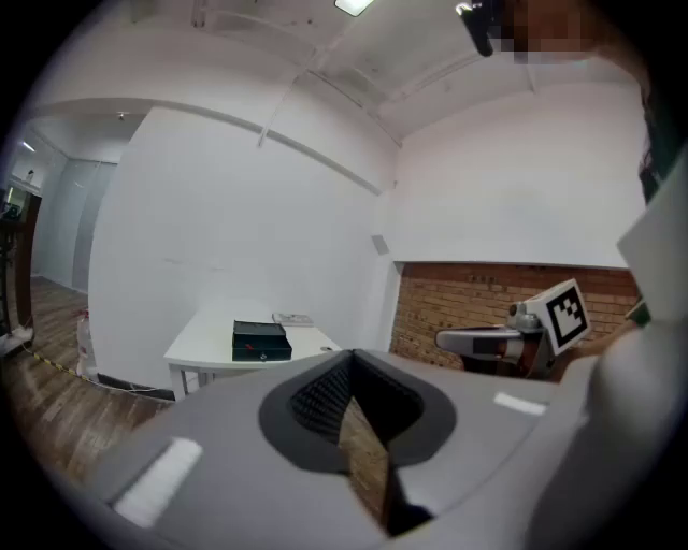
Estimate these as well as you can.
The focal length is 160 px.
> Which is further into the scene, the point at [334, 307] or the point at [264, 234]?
the point at [334, 307]
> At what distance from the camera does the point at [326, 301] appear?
~133 centimeters
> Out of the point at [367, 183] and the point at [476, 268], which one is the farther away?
the point at [367, 183]
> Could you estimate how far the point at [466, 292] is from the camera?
~109 centimeters
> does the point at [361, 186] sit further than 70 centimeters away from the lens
yes
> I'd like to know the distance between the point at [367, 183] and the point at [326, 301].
~119 centimeters
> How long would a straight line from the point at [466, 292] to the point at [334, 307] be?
~108 centimeters
